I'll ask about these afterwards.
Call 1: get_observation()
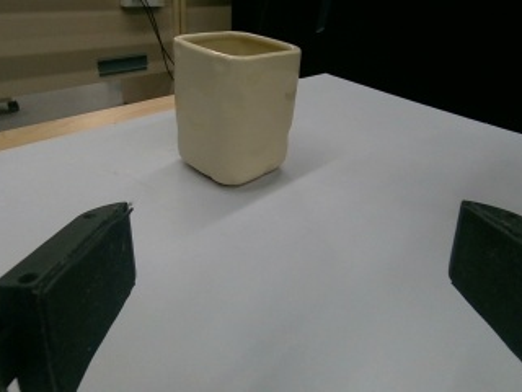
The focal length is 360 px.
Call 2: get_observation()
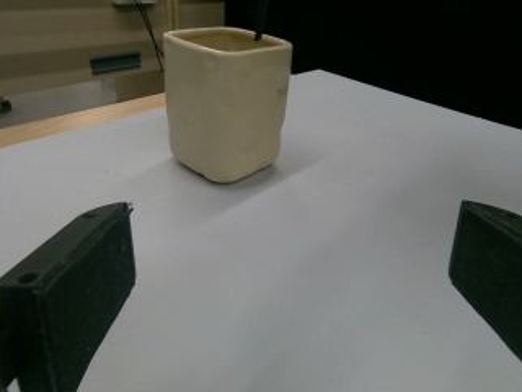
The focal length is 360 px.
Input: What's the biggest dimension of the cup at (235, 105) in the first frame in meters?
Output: 0.137 m
